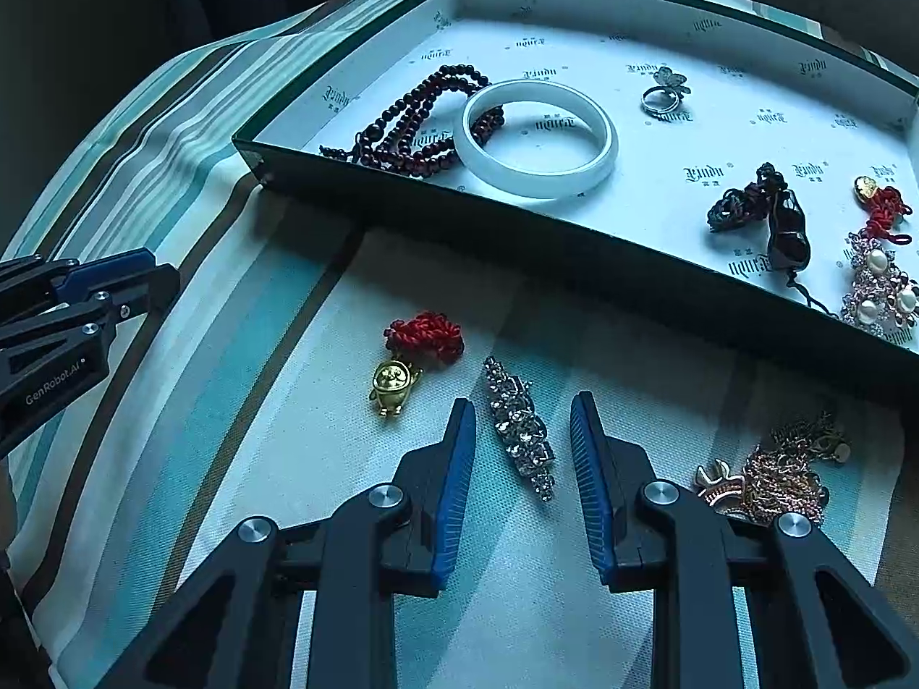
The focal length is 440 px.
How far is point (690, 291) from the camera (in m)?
0.118
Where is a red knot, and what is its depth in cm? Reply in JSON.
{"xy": [427, 336], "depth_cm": 13.2}
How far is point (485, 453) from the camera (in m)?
0.125
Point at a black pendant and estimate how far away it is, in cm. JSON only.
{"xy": [782, 221], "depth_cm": 14.0}
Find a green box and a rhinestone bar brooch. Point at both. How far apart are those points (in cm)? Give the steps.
Green box: at (590, 258), depth ≈ 12.6 cm
Rhinestone bar brooch: at (522, 438), depth ≈ 11.9 cm
Difference in the image plane ≈ 5.4 cm
Depth difference = 12.6 − 11.9 = 0.7 cm
Distance = √(difference in the image plane² + depth difference²) = √(5.4² + 0.7²) = 5.4 cm
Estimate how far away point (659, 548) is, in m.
0.066
